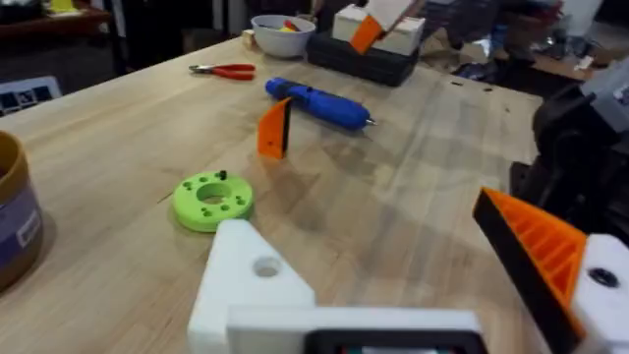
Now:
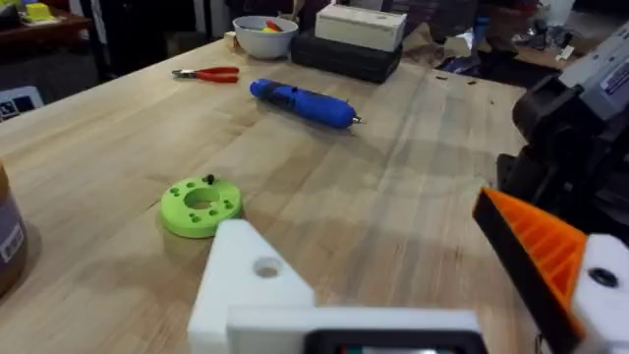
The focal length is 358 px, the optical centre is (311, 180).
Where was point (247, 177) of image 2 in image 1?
[258, 174]
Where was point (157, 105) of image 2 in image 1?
[173, 100]
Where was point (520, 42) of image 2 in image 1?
[538, 51]
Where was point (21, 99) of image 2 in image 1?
[40, 89]
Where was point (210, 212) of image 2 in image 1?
[222, 207]
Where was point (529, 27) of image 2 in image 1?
[548, 36]
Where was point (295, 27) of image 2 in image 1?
[312, 27]
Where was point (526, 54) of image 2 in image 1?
[543, 63]
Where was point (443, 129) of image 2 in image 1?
[457, 135]
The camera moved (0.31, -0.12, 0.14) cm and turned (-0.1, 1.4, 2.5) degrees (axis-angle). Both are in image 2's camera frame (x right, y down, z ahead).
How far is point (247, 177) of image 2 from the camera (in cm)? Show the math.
Same point in image 1: (258, 174)
Lens distortion: small
Without the rotation = (258, 174) rotated by (0.1, -1.4, -2.5) degrees = (249, 176)
Disparity in x = 249 - 247 = 2 px, too small to triangulate
Estimated depth: about 47.0 cm
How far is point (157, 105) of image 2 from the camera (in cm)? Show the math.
Same point in image 1: (173, 100)
Lens distortion: small
Without the rotation = (173, 100) rotated by (0.1, -1.4, -2.5) degrees = (159, 105)
Disparity in x = 159 - 157 = 2 px, too small to triangulate
Estimated depth: about 61.4 cm
